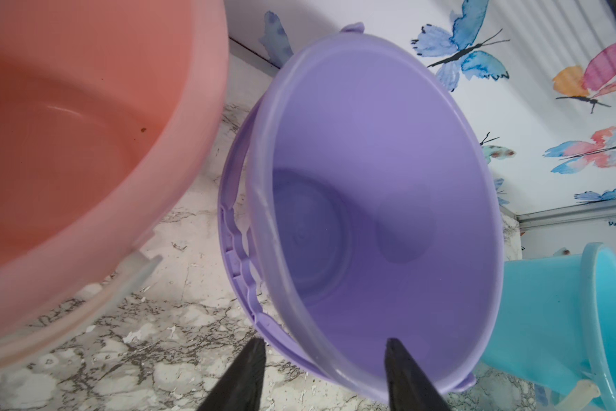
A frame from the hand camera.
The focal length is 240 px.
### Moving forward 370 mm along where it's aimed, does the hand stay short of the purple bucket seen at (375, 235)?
no

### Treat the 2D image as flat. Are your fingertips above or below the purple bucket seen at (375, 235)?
below

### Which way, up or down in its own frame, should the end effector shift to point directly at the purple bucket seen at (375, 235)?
down

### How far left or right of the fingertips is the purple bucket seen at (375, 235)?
6.4 cm to the right

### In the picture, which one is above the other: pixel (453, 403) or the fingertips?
the fingertips

